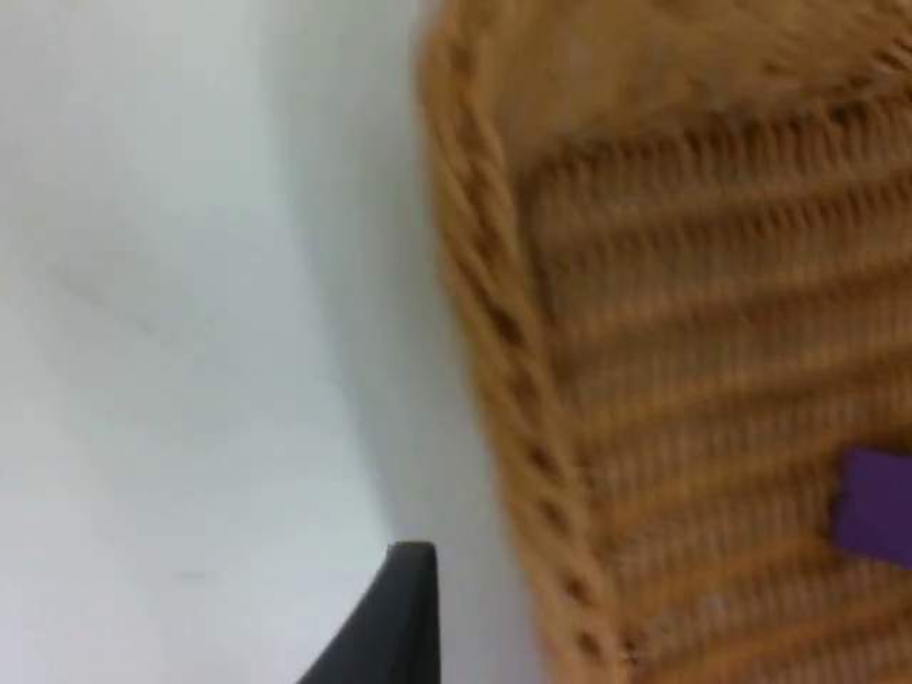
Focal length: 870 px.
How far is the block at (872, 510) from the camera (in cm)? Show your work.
Physical span ≈ 3.1 cm
Edges: (872, 449), (872, 557)
Apparent span = 557 − 449 = 108 px
Depth = focal length × physical span / apparent span = 870 × 3.1 / 108 = 25.0 cm
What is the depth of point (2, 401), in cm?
20.2
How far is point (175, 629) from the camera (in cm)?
21.6
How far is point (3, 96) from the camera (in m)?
0.197
